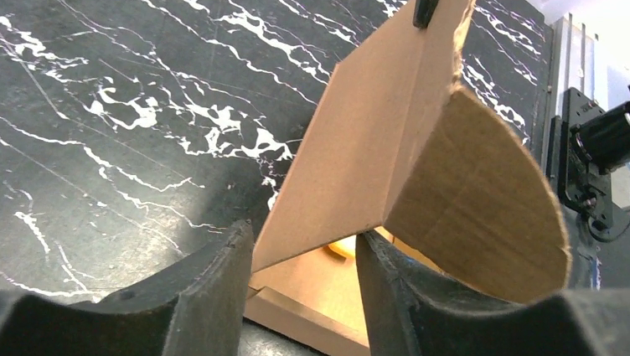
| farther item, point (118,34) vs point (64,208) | Point (118,34) |
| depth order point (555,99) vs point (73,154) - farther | Point (555,99) |
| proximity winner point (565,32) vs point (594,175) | Point (594,175) |
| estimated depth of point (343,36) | 35.7 cm |
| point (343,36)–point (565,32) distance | 43.7 cm |
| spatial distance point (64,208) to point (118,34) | 13.4 cm |
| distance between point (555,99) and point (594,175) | 11.9 cm |
